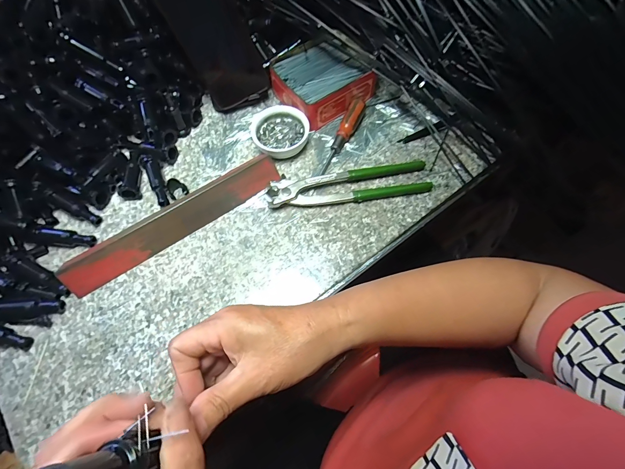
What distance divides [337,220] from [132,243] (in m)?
0.233

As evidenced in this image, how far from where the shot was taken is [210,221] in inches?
14.69

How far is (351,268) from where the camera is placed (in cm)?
35.6

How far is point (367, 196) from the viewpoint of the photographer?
0.385 m

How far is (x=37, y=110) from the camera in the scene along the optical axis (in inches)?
14.98

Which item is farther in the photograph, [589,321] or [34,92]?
[34,92]

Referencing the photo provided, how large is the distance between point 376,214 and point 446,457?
243mm

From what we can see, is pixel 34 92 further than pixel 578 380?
Yes

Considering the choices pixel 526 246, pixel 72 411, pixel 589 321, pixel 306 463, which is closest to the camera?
pixel 589 321

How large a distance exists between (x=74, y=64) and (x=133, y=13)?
0.331 ft

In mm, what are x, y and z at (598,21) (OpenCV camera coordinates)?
(309, -230, 342)

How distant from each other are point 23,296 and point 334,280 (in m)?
0.329

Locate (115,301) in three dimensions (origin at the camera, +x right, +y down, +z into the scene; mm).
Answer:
(-213, 72, 344)

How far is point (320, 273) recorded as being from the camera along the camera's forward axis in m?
0.353

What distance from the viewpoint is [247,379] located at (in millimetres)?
201

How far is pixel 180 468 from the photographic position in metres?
0.155

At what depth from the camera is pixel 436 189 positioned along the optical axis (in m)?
0.397

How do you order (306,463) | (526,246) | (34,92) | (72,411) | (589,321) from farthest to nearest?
(526,246), (306,463), (34,92), (72,411), (589,321)

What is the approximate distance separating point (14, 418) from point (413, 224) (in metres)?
0.452

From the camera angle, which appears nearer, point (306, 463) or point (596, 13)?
point (596, 13)

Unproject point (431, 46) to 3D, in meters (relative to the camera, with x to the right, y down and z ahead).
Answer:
(0.149, -0.235, 0.397)

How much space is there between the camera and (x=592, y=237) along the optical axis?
741mm

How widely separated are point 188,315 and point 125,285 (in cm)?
8.1
